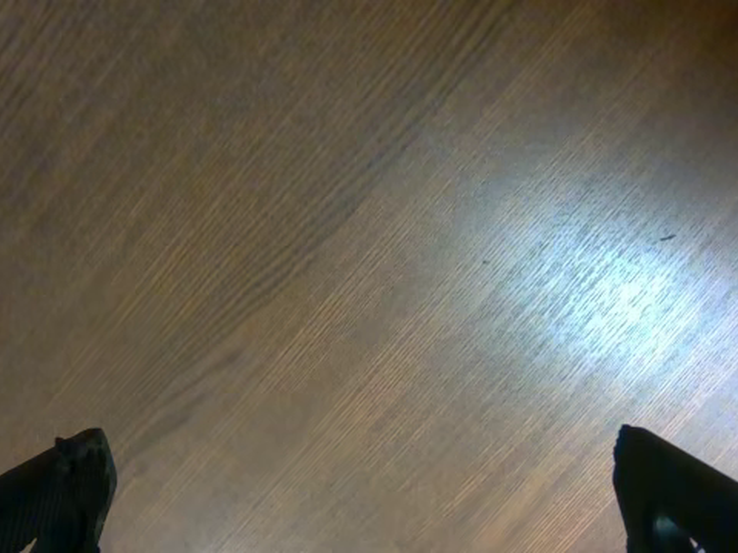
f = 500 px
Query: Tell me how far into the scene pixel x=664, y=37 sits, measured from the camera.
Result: Maybe 0.299 metres.
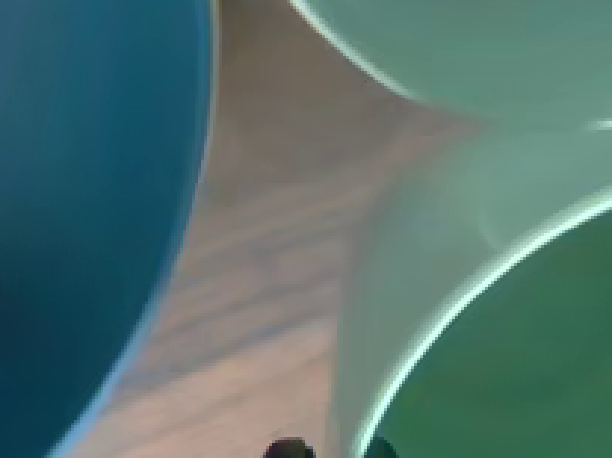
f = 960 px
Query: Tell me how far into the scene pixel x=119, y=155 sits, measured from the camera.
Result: Maybe 0.164 metres.
